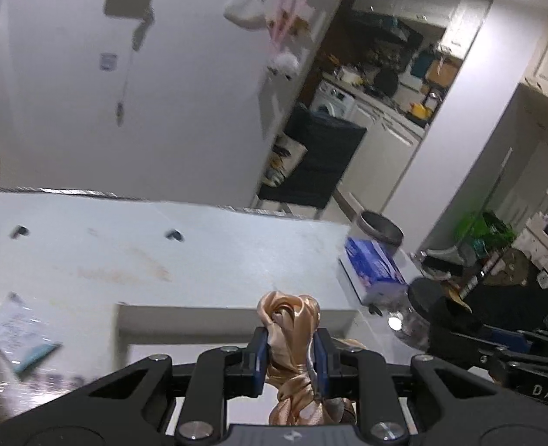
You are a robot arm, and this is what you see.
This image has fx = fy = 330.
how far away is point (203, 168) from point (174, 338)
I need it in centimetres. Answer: 93.7 cm.
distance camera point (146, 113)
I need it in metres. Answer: 1.014 m.
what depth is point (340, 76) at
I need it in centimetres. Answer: 276.5 cm.
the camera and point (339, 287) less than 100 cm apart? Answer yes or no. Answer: Yes.
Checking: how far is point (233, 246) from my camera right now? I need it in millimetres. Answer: 533 mm.
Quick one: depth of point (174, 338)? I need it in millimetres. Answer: 346 mm.
